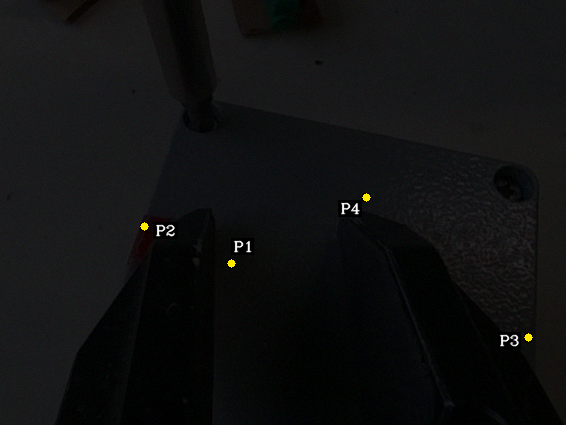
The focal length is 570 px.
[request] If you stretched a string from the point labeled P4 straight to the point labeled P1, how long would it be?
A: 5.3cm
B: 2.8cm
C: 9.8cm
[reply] B
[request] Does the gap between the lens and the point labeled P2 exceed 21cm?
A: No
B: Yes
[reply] A
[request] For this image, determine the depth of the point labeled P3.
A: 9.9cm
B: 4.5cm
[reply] A
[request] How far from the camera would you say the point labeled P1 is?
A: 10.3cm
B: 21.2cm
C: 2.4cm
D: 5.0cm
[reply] A
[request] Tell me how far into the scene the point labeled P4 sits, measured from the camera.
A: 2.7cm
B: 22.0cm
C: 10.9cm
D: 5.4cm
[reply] C
